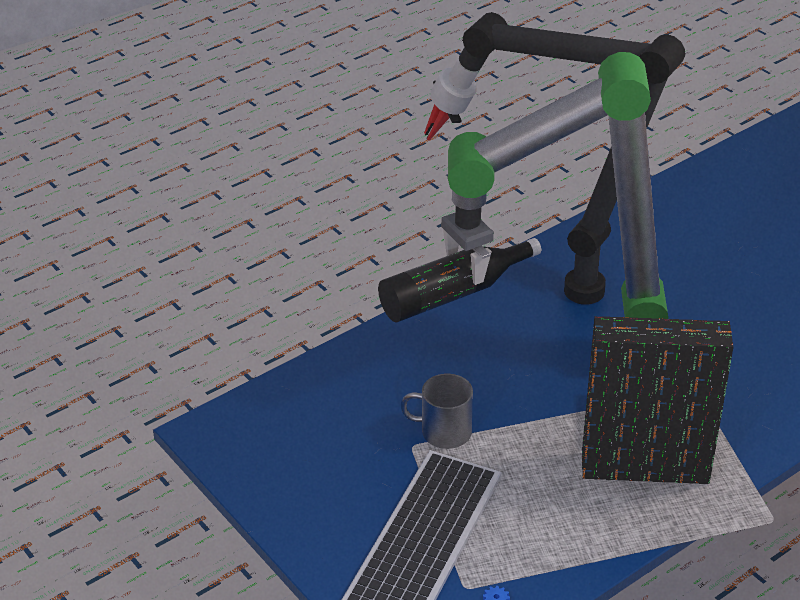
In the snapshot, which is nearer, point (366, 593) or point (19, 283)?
point (366, 593)

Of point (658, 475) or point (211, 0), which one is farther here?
point (211, 0)

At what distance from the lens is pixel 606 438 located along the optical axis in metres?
2.457

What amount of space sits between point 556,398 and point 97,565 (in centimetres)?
131.1

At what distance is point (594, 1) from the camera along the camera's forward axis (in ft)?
17.687

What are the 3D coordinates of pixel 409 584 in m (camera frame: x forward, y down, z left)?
(2.336, 0.439, -0.015)

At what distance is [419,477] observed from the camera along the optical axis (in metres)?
2.507

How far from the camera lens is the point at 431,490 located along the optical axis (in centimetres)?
248.5

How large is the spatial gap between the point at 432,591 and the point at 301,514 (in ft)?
0.896

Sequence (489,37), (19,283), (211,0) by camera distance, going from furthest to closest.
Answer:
(211,0) → (19,283) → (489,37)

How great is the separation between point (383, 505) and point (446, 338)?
426 millimetres

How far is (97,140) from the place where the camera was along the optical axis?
4.759 meters

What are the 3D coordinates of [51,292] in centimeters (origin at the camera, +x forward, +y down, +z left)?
(419.1, -2.1, 96.6)

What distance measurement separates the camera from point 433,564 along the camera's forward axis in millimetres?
2369

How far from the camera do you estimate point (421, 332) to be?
2811mm

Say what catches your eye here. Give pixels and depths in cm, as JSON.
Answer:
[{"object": "box", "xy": [655, 399], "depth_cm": 239.4}, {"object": "keyboard", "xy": [425, 531], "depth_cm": 242.1}]

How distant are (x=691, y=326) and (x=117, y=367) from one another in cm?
200.3

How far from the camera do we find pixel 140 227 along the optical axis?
14.475 feet
